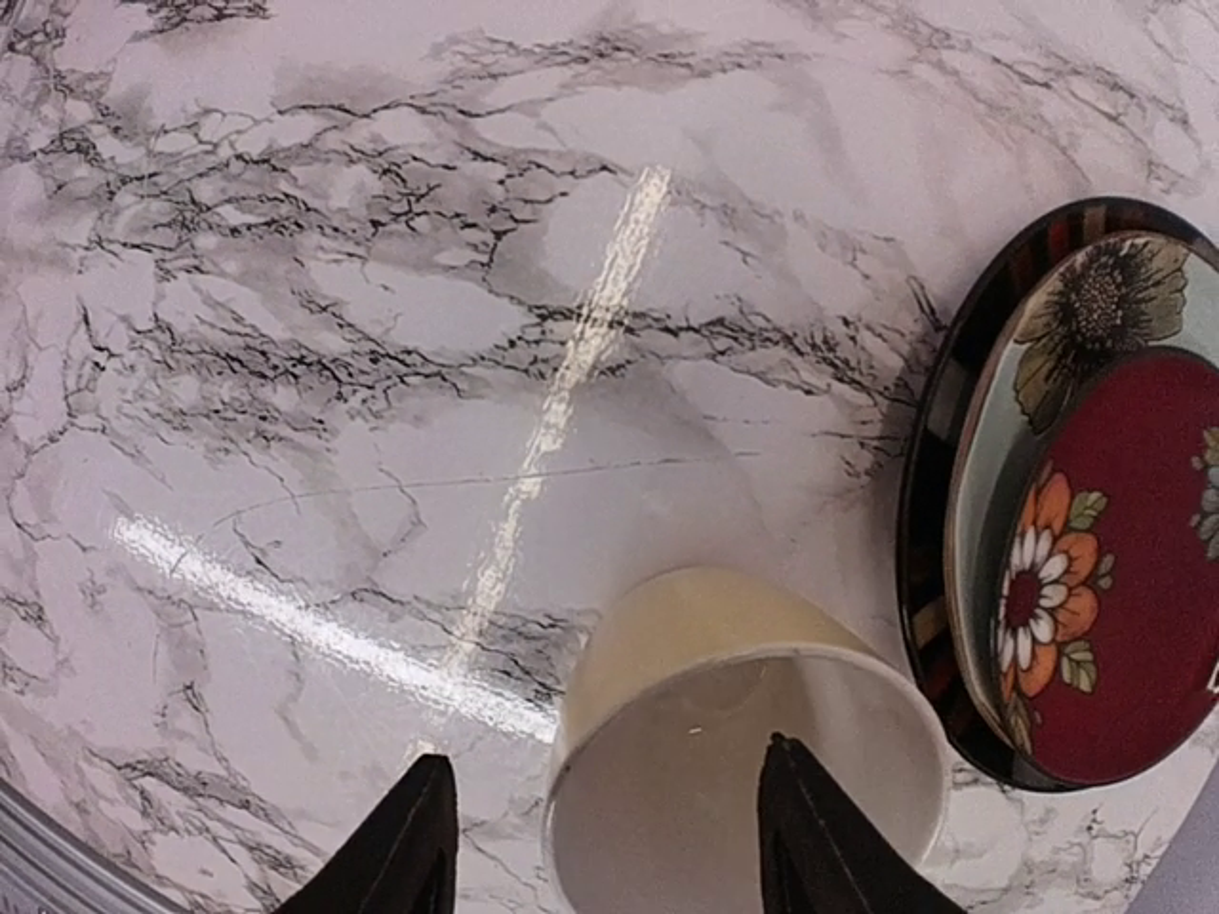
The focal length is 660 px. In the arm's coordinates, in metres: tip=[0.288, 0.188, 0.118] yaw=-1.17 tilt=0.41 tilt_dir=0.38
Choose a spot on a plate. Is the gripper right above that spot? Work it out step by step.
Plate: pixel (1101, 629)
Where the gripper would land: (594, 599)
Gap right in the picture ≈ 0.179 m
Gap up in the picture ≈ -0.017 m
Picture right, in the arm's axes = (cos(yaw), sin(yaw)) = (cos(-1.17), sin(-1.17)) = (0.390, -0.921)
Picture up, in the arm's axes = (-sin(yaw), cos(yaw)) = (0.921, 0.390)
Move = gap right × picture right + gap up × picture up = 0.179 × (0.390, -0.921) + (-0.017) × (0.921, 0.390) = (0.054, -0.171) m
Target = tip + move = (0.288, 0.188) + (0.054, -0.171) = (0.342, 0.017) m
Distance to move = √(0.054² + (-0.171)²) = 0.179 m
Lined up (within 0.02 m)? 0.179 ≥ 0.02, so no
